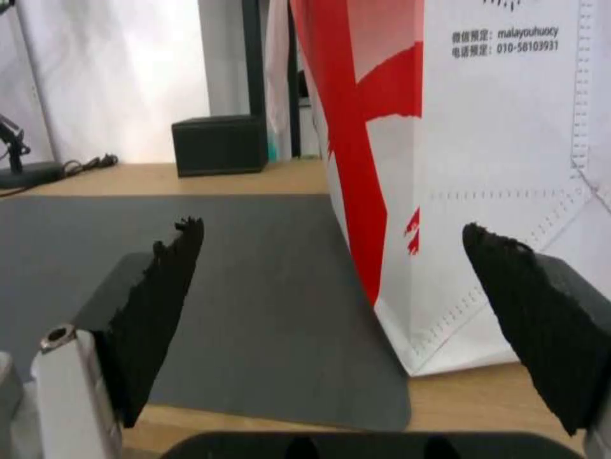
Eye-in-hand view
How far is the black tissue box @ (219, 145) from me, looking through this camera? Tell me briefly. 71.3 cm or so.
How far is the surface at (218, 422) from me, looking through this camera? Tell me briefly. 20.9 cm or so.
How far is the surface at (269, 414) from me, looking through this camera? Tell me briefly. 21.3 cm or so.
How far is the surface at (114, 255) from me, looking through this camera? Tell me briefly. 43.0 cm or so.
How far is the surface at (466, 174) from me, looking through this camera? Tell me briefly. 18.5 cm or so.
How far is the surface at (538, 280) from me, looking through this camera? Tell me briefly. 8.6 cm or so.
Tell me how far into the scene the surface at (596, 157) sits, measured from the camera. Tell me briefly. 18.0 cm or so.
